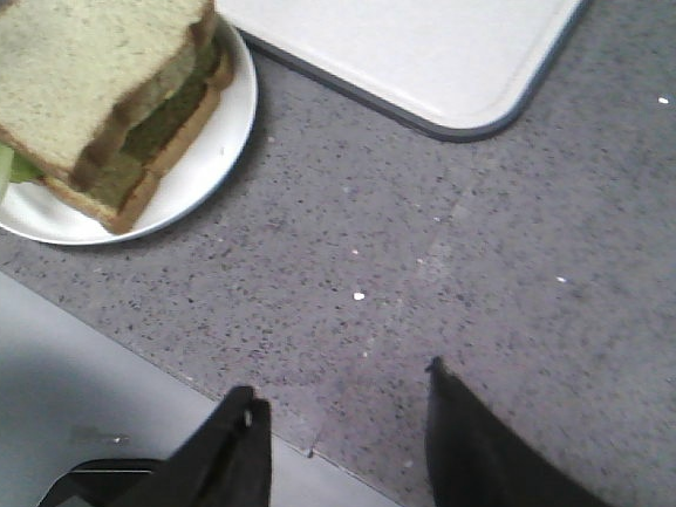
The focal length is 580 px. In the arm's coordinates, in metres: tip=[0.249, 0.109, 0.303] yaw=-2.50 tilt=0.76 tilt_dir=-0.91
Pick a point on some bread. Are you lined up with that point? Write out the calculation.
Bread: pixel (89, 74)
Spot straight below the gripper: (358, 478)
Gap right in the picture ≈ -0.129 m
Gap up in the picture ≈ 0.191 m
Picture right, in the arm's axes = (cos(yaw), sin(yaw)) = (cos(-2.50), sin(-2.50)) = (-0.801, -0.598)
Picture up, in the arm's axes = (-sin(yaw), cos(yaw)) = (0.598, -0.801)
Move = gap right × picture right + gap up × picture up = -0.129 × (-0.801, -0.598) + 0.191 × (0.598, -0.801) = (0.218, -0.076) m
Target = tip + move = (0.249, 0.109) + (0.218, -0.076) = (0.467, 0.033) m
Distance to move = √(0.218² + (-0.076)²) = 0.231 m
Lined up (within 0.02 m)? 0.231 ≥ 0.02, so no
